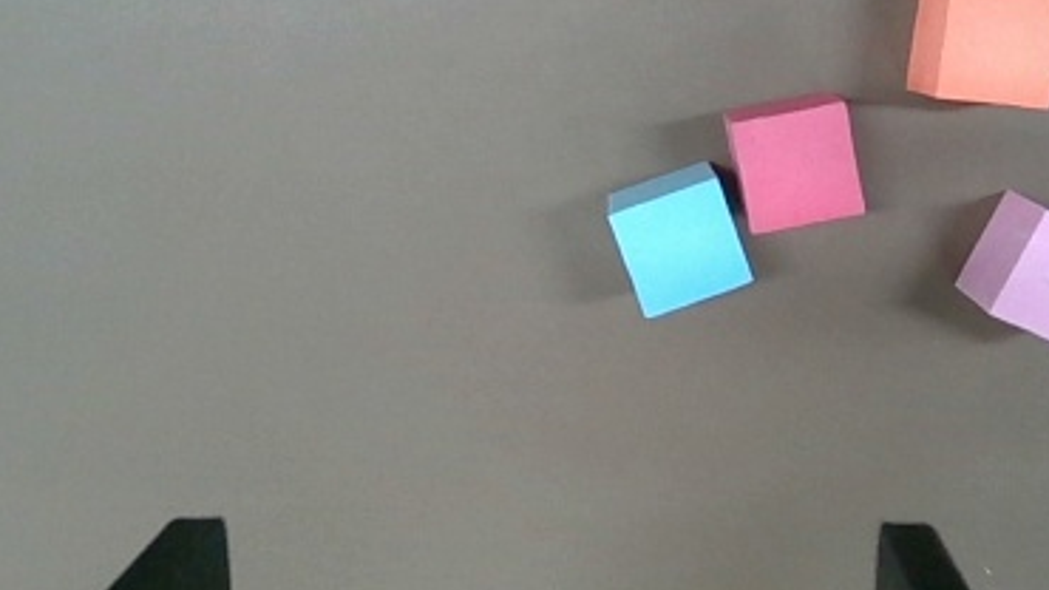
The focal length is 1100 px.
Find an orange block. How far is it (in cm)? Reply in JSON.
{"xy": [988, 38], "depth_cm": 55.7}
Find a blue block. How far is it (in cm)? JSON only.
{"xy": [673, 222], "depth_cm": 56.9}
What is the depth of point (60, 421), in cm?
64.4
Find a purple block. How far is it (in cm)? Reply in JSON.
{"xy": [1044, 273], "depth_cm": 57.6}
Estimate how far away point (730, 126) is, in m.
0.587
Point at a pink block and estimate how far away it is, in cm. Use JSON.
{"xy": [792, 146], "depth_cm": 56.4}
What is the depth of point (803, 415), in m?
0.649
